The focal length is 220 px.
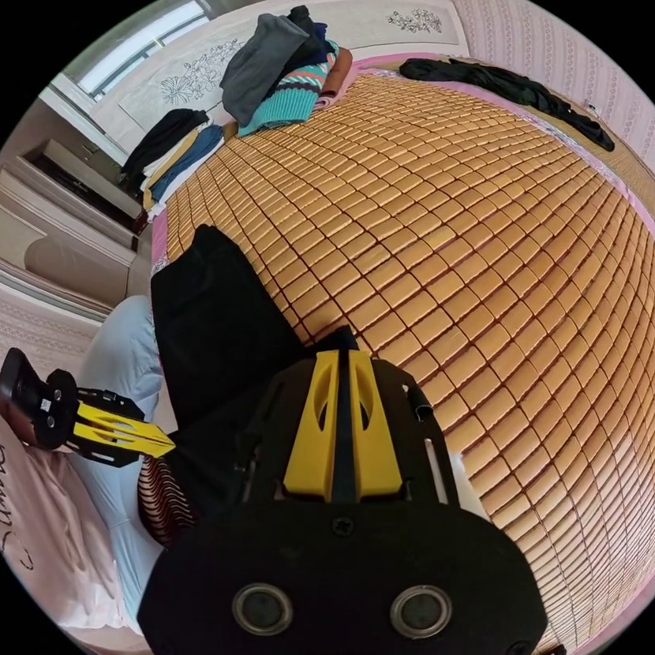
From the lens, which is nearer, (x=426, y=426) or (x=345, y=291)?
(x=426, y=426)

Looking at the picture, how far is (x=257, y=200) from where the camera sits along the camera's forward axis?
342 millimetres

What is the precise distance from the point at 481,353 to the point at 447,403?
5.9 centimetres

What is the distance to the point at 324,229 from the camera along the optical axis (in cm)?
27.4

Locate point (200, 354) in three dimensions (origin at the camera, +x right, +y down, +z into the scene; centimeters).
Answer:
(-16.8, 3.2, 26.5)

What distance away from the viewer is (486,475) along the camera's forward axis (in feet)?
0.453

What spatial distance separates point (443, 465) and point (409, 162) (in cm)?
38.5

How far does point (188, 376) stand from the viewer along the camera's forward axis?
0.862 ft

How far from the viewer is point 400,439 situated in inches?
2.58

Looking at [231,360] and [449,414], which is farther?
[231,360]

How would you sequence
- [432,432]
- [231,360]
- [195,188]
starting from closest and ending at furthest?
[432,432] → [231,360] → [195,188]

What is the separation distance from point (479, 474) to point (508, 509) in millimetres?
55

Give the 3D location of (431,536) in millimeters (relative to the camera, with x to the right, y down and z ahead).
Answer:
(24, 49, 33)

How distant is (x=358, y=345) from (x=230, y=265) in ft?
0.696

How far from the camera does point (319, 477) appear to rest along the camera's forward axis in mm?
56

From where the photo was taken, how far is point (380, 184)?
278 millimetres

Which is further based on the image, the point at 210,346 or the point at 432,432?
the point at 210,346

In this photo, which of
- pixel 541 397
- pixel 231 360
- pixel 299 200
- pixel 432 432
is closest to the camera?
pixel 432 432

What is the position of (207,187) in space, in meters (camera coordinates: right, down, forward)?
(-0.304, -0.355, 0.457)

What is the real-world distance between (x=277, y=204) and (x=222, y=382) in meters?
0.270

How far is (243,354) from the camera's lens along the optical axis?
243 millimetres

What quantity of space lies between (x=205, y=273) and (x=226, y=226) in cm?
10.0

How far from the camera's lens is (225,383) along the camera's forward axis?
240 millimetres
